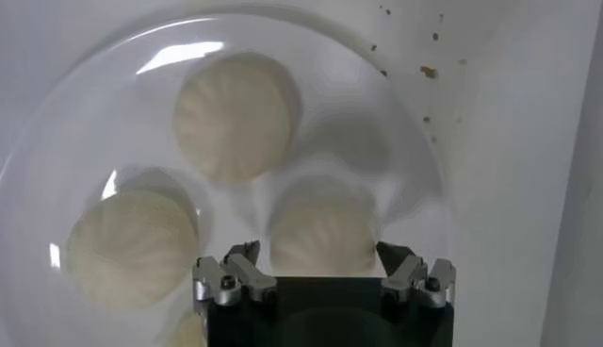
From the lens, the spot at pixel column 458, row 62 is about 0.259 m away.
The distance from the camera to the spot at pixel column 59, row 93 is 0.198 m.
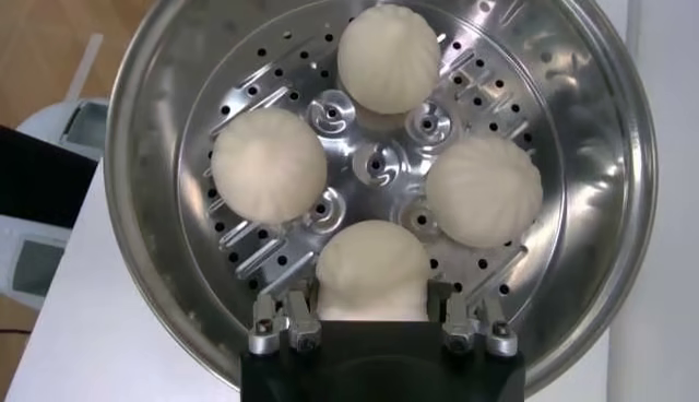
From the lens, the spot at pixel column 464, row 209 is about 0.225 m away.
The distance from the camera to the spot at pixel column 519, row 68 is 0.277 m.
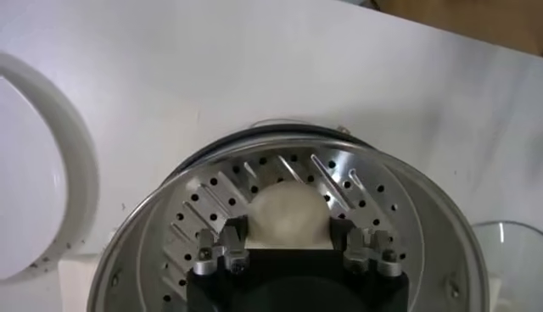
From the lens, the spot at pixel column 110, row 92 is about 0.361 m away.
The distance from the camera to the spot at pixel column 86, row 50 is 0.348 m.
